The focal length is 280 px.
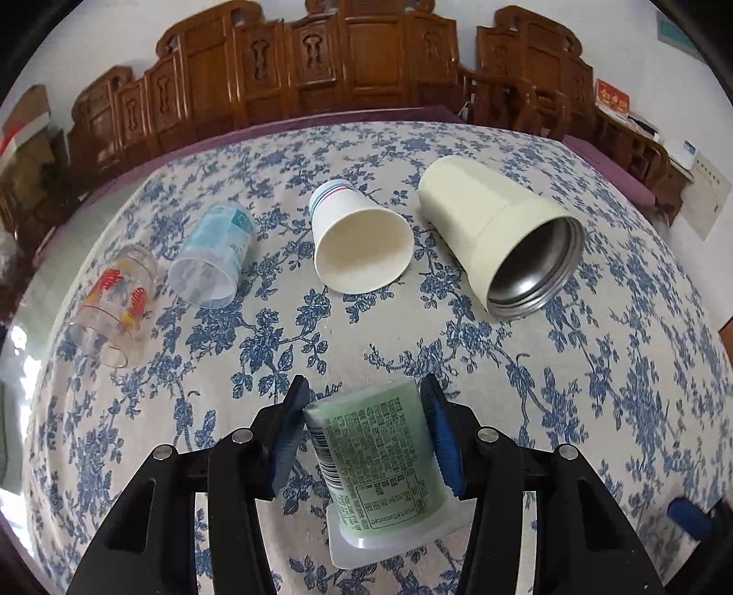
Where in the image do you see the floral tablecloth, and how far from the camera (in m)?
(596, 366), 0.164 m

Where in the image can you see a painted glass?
[112,305]

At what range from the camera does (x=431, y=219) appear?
0.23 meters

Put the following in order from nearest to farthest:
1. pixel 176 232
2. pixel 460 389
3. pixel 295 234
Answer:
pixel 460 389 → pixel 295 234 → pixel 176 232

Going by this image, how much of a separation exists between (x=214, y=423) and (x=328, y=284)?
0.411ft

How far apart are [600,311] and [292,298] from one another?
0.902ft

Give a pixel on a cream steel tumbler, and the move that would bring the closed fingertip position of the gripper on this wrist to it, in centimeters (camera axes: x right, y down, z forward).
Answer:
(504, 234), offset (7.8, -7.8, 1.0)

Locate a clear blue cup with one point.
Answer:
[213,254]

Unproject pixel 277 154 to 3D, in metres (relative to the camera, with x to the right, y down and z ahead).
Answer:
(-0.148, -0.260, 0.398)

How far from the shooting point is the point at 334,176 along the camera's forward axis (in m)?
0.33

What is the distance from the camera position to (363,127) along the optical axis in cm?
45.8

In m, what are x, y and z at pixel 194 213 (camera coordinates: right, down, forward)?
(-0.228, -0.128, 0.306)

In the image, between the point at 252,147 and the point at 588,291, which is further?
the point at 252,147

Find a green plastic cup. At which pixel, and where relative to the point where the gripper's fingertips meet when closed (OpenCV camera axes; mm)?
(385, 462), offset (7, 19, -42)

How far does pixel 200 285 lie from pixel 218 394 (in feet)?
0.28

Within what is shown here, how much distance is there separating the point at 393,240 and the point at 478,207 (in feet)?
0.21

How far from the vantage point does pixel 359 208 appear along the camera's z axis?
0.17m

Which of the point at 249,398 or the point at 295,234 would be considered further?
the point at 295,234

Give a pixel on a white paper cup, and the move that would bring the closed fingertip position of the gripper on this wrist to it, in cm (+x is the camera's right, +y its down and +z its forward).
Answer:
[362,243], offset (-0.2, -8.1, 5.9)

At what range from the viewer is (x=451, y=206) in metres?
0.19

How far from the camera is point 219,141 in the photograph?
2.789 ft

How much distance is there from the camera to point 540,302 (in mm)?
192

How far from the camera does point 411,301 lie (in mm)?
207
